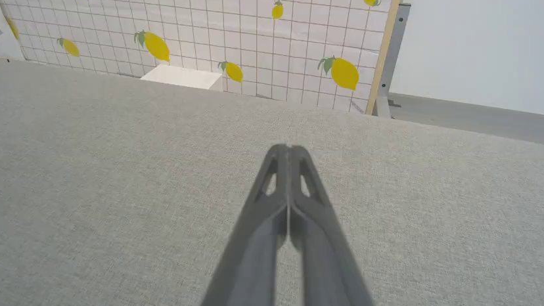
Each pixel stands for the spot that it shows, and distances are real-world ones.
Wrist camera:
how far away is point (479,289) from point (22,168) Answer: 0.414 metres
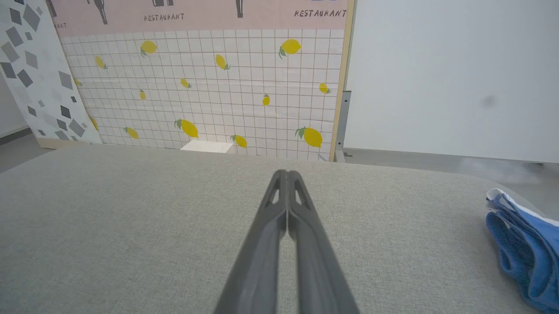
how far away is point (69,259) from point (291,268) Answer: 0.262 metres
